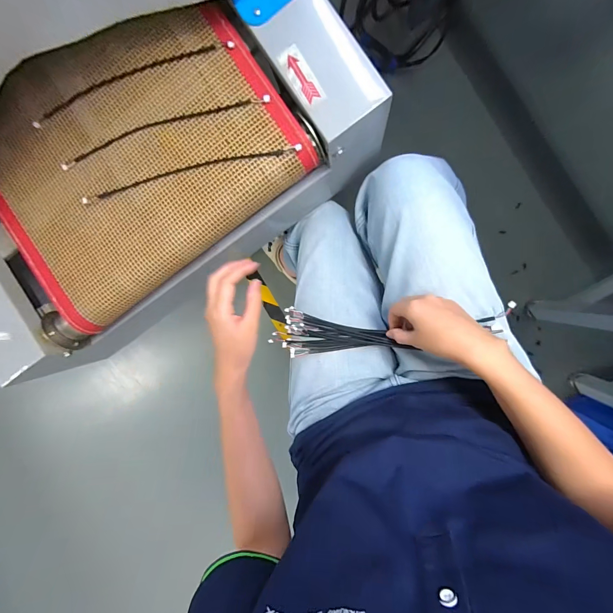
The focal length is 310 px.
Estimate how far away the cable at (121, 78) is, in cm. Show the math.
Endpoints: (34, 122), (215, 44)
Actual size ≈ 24.6 cm
Size in the image = √((215 - 34)² + (122 - 44)²) = 197 px
Depth = focal length · actual size / size in the image = 310 · 24.6 / 197 = 38.7 cm
